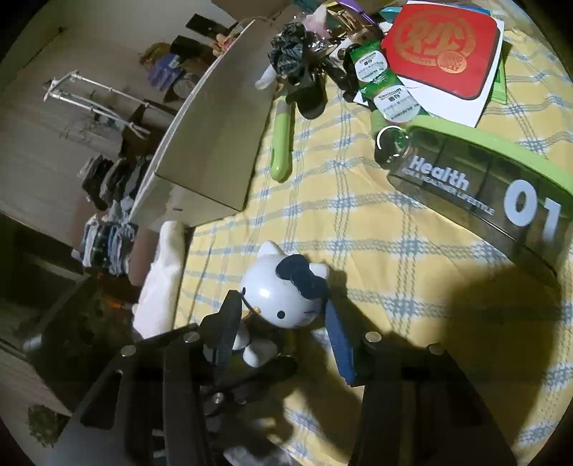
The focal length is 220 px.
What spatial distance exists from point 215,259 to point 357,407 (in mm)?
218

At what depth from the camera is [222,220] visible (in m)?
0.27

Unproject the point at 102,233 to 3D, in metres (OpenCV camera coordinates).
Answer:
(-0.914, -0.020, 0.857)

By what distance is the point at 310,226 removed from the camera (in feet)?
0.53

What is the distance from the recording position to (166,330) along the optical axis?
11.17 inches

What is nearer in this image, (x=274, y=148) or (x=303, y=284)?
(x=303, y=284)

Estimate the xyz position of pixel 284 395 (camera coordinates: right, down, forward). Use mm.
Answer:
(2, 109, 124)

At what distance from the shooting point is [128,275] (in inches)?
35.11

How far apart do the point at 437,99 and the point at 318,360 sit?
0.608 ft

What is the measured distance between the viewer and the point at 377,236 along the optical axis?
11.8cm

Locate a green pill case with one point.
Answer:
(484, 183)

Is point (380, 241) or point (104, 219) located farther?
point (104, 219)

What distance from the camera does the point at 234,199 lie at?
22.4cm

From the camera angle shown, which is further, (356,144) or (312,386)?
(356,144)

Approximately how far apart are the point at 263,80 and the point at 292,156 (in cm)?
15.0

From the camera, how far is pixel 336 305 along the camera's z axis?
99 millimetres

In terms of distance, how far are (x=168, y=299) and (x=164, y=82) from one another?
6.856 feet

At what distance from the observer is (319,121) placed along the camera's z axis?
19.3 centimetres
